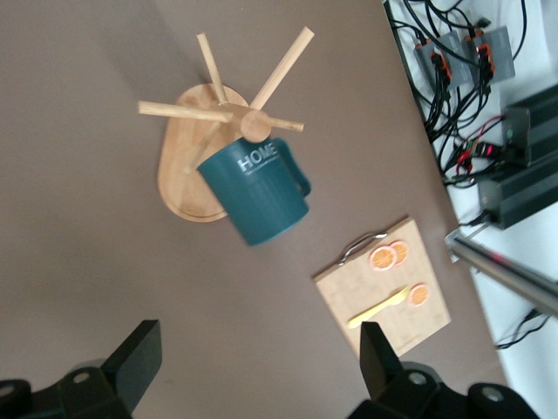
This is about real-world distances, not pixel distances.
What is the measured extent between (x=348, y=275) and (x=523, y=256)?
0.514m

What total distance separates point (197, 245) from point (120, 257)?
0.125 m

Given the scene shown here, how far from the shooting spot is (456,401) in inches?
3.94

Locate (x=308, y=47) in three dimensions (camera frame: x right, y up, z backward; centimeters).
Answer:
(4.1, 25.9, -52.7)

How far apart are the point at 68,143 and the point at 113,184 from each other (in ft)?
0.267

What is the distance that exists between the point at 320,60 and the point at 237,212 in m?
0.339

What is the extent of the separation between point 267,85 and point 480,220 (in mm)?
666

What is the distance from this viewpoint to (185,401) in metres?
0.696

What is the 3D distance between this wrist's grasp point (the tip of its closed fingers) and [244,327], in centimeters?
54.1

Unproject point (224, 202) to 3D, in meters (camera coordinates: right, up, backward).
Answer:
(-0.056, 0.011, -0.332)

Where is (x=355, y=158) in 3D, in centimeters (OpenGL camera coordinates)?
(13.4, 10.0, -61.6)

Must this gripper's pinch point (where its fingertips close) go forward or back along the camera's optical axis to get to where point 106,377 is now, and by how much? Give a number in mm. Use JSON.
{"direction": "back", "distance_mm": 52}

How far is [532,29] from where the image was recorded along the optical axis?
63.4 centimetres

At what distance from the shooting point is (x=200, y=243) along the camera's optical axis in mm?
586

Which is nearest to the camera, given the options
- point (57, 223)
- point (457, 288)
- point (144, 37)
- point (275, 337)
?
point (144, 37)

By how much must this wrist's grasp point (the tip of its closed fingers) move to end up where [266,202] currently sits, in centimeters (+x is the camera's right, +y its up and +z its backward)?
(-0.4, 7.3, -15.4)

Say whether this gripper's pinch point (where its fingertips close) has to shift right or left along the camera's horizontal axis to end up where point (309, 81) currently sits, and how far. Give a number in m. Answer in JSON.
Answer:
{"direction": "right", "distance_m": 0.056}

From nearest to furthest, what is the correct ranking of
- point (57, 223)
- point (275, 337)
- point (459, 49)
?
point (57, 223), point (459, 49), point (275, 337)

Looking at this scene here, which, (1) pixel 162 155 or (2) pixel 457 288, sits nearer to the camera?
(1) pixel 162 155

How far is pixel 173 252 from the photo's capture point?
57.8cm

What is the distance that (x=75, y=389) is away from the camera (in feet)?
0.330

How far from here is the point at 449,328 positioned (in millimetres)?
858

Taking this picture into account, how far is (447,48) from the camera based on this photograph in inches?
21.17

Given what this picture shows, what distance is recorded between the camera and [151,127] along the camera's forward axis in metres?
0.502

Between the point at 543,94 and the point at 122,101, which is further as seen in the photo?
the point at 543,94

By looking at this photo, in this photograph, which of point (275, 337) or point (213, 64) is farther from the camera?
point (275, 337)

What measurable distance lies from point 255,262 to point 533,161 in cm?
59.2
